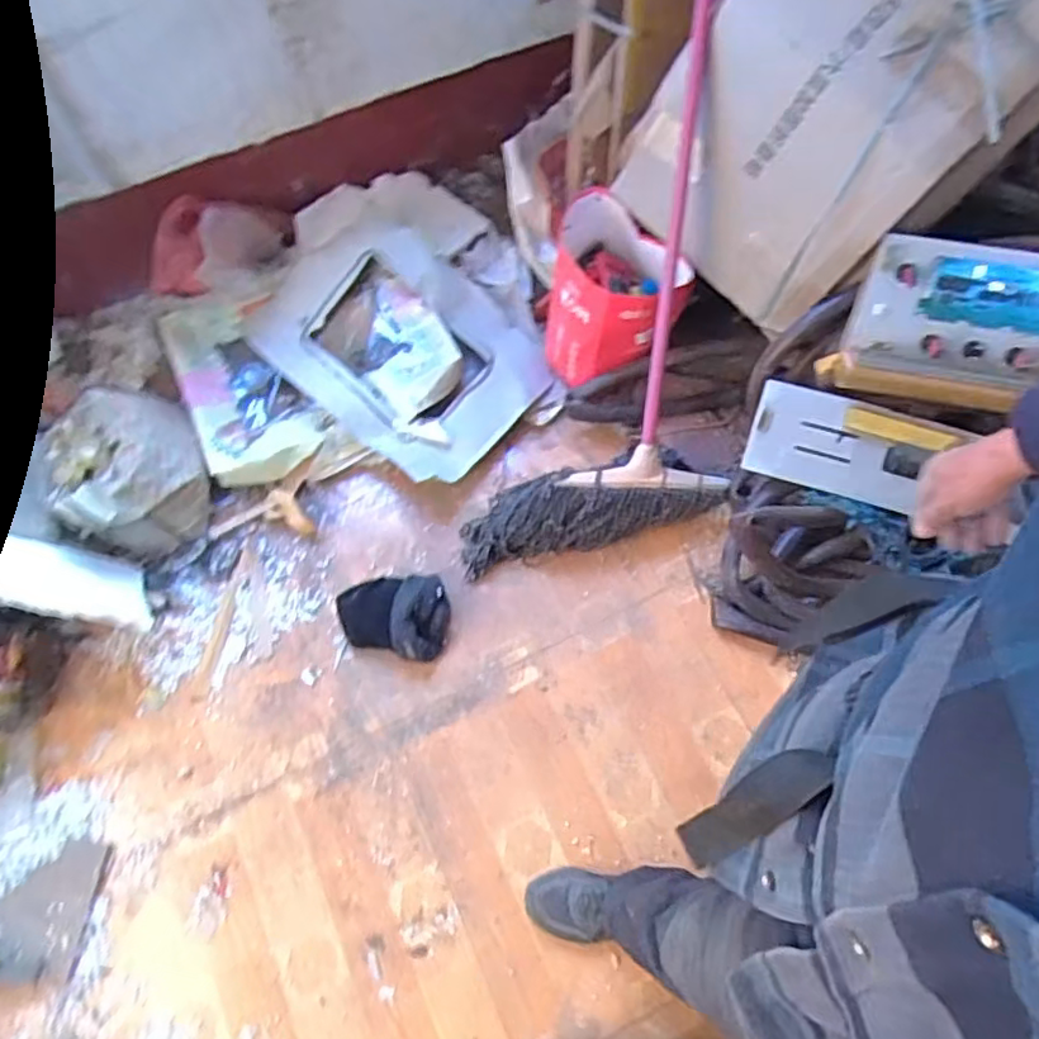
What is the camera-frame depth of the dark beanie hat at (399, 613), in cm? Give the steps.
Opposite edges: (337, 616), (451, 616)
True size across the view: about 21.8 cm
Size in the image = 451 - 337 = 114 px
Focal length: about 730 px
Distance from the camera = focal length * true size / size in the image = 730 * 21.8 / 114 = 139.6 cm
